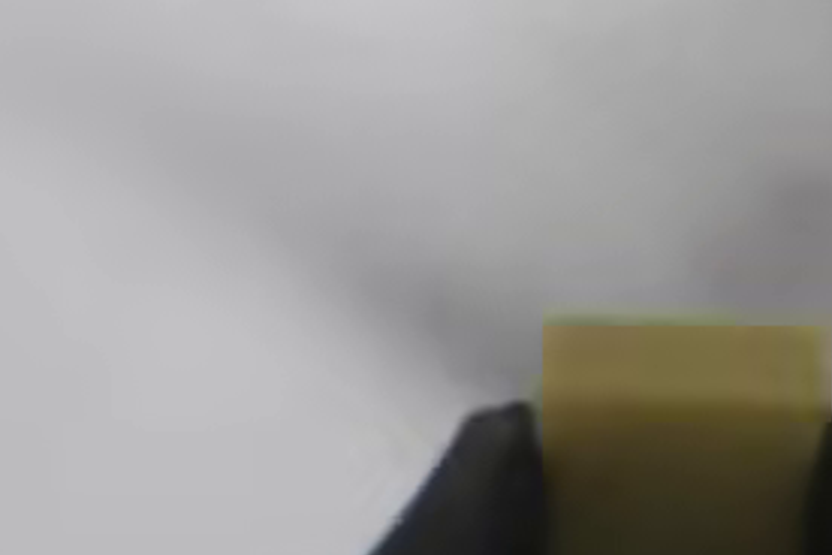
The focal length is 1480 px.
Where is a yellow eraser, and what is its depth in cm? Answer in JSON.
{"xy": [682, 429], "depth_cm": 10.3}
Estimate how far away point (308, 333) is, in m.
0.16
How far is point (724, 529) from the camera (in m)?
0.10
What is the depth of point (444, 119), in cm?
14.9
